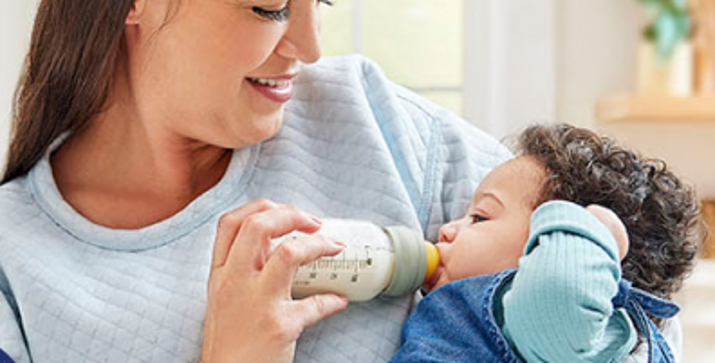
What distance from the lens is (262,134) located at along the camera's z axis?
85 cm

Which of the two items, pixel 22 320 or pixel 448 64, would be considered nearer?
pixel 22 320

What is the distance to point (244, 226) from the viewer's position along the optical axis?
785 mm

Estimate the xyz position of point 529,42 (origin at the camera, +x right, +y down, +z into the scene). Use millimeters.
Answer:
(232, -188, 1704)

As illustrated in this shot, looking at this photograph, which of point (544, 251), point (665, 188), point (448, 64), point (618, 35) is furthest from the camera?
point (618, 35)

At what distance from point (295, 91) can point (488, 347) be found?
0.88 ft

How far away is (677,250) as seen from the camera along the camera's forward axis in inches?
34.6

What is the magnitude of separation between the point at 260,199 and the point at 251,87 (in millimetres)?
77

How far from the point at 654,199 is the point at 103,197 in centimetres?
40

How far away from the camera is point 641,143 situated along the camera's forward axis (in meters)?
2.03

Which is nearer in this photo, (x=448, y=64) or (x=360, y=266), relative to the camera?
(x=360, y=266)

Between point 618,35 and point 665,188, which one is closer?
point 665,188

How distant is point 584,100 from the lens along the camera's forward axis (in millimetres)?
1947

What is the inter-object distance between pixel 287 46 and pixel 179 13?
0.08 m

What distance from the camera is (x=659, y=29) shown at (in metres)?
1.90

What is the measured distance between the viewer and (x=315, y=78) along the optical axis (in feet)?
3.14

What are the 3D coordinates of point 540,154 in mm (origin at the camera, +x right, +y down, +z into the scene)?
(130, -19, 892)

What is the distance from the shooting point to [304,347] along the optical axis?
852 millimetres

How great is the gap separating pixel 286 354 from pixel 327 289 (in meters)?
0.05

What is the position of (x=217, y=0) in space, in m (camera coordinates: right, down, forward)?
(-0.09, -0.12, 0.80)

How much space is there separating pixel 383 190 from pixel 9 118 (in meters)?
0.35

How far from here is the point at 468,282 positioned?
83 cm

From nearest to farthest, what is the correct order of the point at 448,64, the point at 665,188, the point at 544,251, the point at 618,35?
the point at 544,251 → the point at 665,188 → the point at 448,64 → the point at 618,35
